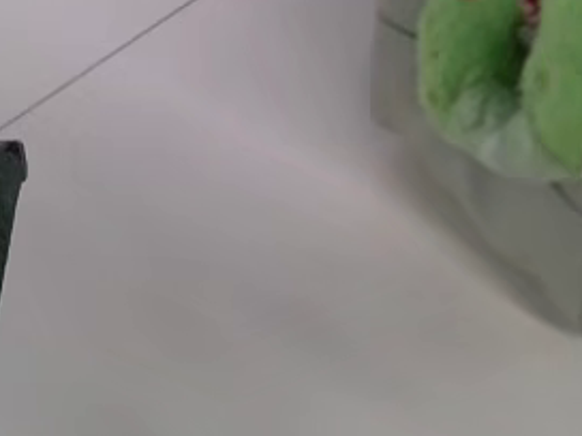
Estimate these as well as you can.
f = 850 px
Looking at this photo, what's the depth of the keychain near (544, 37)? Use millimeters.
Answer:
roughly 162 mm
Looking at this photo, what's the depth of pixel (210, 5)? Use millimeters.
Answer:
roughly 328 mm
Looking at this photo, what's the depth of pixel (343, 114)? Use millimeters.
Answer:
roughly 292 mm
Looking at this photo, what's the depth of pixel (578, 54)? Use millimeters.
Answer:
roughly 156 mm
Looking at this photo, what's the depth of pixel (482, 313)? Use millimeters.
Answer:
roughly 248 mm
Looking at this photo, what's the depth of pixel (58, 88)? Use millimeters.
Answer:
roughly 313 mm
